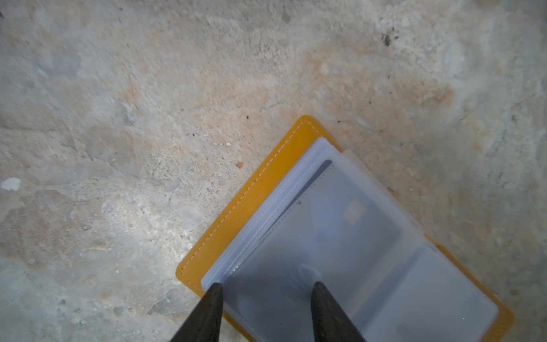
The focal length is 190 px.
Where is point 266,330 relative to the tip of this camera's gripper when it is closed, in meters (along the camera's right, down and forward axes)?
(0.003, 0.021, 0.006)

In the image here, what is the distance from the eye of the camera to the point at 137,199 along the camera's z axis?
0.338 feet

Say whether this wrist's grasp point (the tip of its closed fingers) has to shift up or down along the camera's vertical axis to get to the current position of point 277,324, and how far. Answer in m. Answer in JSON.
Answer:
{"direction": "down", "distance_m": 0.018}

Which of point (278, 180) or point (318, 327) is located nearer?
point (318, 327)

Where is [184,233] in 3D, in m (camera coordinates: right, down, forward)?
(-0.043, 0.025, 0.104)

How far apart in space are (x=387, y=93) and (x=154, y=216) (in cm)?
14.6

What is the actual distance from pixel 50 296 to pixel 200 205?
0.292ft

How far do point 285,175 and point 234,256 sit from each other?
0.048 metres

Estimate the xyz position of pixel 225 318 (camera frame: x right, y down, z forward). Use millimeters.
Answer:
(-20, 67, 102)

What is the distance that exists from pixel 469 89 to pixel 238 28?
13.9 centimetres

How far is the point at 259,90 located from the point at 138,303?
0.126 meters

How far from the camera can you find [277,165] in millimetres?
105

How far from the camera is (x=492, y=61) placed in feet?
0.377

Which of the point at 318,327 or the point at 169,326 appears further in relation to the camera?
the point at 169,326

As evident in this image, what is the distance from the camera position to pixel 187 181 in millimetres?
104

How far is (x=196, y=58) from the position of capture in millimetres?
105

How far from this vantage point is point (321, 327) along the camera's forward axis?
0.076 meters

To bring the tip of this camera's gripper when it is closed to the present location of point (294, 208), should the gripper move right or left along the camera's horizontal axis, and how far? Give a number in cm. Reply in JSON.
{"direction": "right", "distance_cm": 1.7}

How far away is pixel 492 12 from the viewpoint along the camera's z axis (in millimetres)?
115

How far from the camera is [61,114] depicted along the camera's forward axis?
0.101 m

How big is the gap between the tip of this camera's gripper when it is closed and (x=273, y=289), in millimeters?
8

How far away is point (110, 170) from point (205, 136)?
0.053 m

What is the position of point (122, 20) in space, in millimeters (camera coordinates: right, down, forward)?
(-76, -83, 104)

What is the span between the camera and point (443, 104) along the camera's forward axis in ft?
0.371
